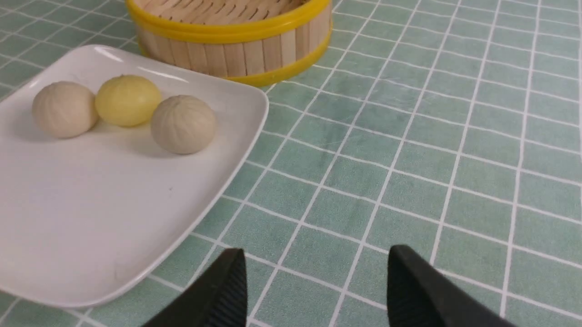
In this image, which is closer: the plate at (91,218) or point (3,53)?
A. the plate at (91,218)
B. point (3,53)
A

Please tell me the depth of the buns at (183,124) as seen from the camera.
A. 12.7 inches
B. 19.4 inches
A

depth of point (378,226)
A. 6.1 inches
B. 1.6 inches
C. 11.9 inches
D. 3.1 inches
C

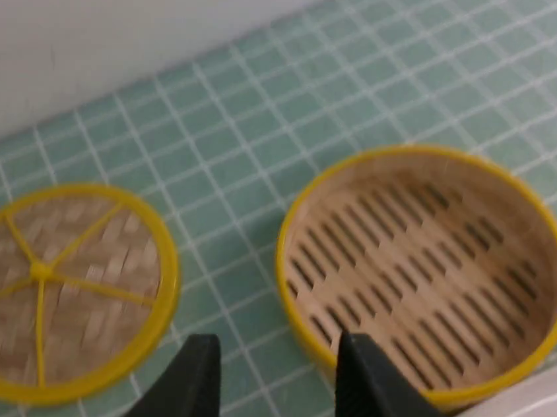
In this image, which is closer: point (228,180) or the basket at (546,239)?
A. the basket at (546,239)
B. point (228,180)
A

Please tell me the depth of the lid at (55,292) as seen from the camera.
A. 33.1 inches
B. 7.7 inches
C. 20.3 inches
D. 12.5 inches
C

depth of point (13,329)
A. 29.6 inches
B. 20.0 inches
B

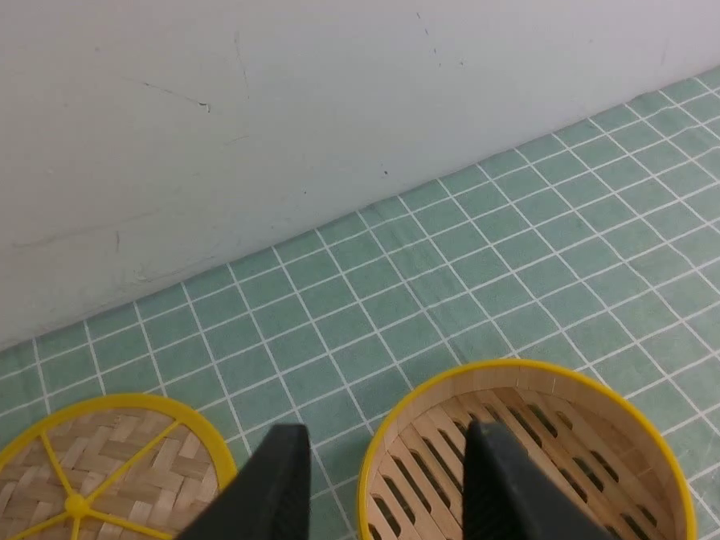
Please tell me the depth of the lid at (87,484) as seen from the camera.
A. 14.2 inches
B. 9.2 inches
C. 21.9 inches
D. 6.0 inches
C

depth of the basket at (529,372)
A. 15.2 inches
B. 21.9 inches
B

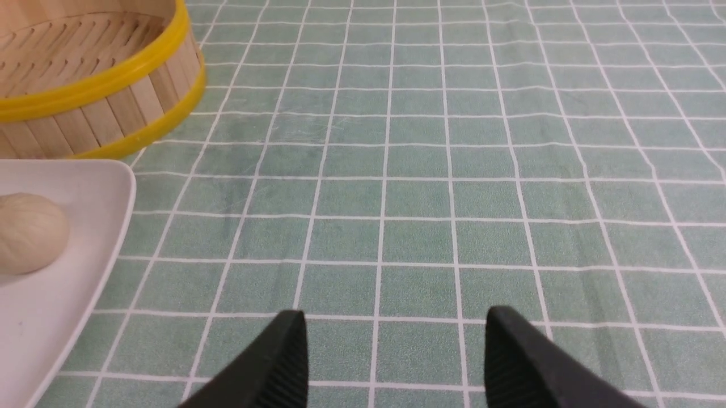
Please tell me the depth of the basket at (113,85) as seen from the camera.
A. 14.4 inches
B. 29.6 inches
A

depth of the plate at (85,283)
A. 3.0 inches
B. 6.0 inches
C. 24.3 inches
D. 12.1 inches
D

